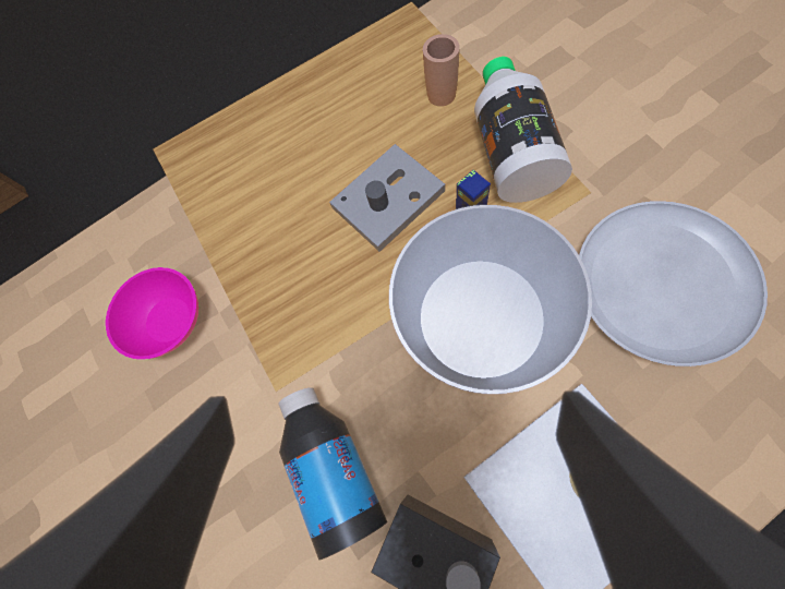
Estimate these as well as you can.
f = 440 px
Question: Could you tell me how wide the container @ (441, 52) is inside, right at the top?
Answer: 2.6 cm

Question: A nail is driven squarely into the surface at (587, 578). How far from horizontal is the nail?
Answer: 90 deg

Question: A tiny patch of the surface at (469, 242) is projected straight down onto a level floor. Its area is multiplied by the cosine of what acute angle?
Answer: 72 deg

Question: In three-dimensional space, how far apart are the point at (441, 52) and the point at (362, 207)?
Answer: 17.3 cm

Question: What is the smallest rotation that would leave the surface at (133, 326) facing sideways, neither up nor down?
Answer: 41 deg

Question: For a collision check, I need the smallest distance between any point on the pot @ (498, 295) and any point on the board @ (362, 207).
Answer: 5.2 cm

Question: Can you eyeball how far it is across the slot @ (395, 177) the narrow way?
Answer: 1.1 cm

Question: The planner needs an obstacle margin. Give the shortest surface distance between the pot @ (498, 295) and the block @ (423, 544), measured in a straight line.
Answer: 8.5 cm

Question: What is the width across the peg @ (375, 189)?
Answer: 1.9 cm

